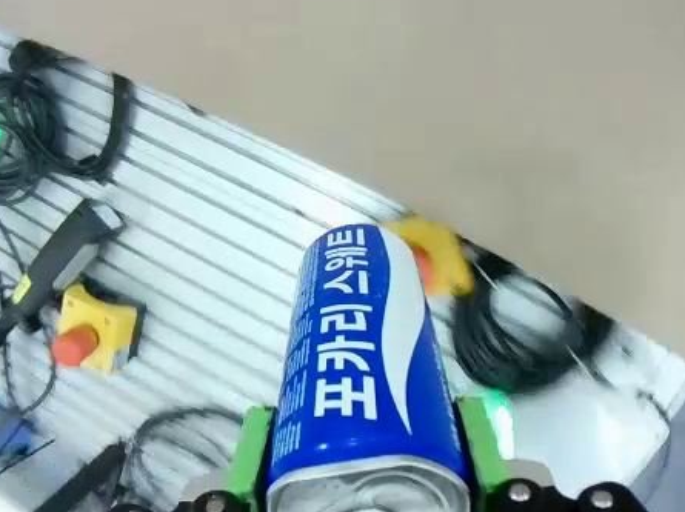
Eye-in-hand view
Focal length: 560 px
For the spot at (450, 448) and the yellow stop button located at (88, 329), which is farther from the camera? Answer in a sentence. In this photo, of the spot at (450, 448) and the yellow stop button located at (88, 329), the more distant one is the yellow stop button located at (88, 329).
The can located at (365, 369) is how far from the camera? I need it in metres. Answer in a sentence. From where the picture was taken, the can located at (365, 369) is about 0.124 metres away.
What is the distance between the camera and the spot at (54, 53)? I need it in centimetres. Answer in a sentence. From the lens, the spot at (54, 53) is about 52.5 centimetres away.
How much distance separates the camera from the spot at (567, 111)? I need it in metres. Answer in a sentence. The z-distance from the camera to the spot at (567, 111) is 0.357 metres.
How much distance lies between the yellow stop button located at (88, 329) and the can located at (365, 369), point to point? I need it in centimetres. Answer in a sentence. Measured in 3D, the distance from the yellow stop button located at (88, 329) to the can located at (365, 369) is 49.4 centimetres.
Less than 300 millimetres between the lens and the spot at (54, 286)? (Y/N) N
